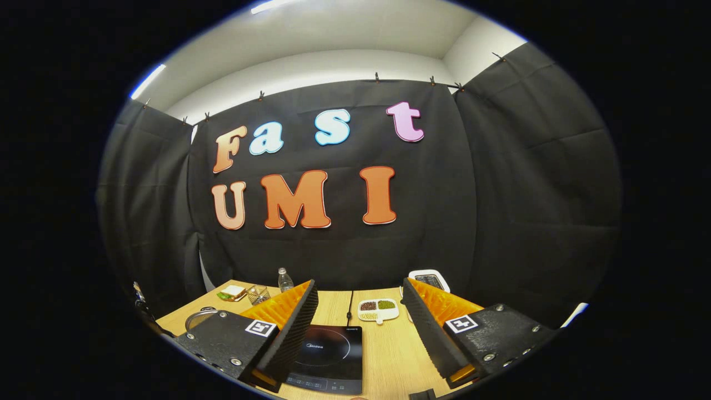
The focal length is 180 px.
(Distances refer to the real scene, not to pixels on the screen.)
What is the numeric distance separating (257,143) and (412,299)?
1035 millimetres

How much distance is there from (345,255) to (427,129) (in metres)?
0.854

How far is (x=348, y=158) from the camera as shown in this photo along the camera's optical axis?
817mm

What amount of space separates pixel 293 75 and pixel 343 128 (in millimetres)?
746

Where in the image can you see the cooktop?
(328,355)

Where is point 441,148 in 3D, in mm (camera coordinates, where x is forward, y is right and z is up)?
(812, 443, 331)

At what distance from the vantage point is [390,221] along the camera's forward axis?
2.672 ft

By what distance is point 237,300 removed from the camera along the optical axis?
0.560 meters

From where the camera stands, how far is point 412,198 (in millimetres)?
813

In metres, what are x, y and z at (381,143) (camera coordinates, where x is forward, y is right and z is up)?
(0.819, 0.118, 0.338)

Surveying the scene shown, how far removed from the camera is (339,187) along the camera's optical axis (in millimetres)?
816

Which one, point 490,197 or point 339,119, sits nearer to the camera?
point 490,197

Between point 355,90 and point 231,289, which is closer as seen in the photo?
point 231,289

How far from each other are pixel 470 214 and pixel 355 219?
603 mm

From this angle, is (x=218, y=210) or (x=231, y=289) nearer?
(x=231, y=289)

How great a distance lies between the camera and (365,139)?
2.681 feet

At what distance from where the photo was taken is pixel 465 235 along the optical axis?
79.5 centimetres

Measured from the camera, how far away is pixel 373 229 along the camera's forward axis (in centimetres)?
81.4
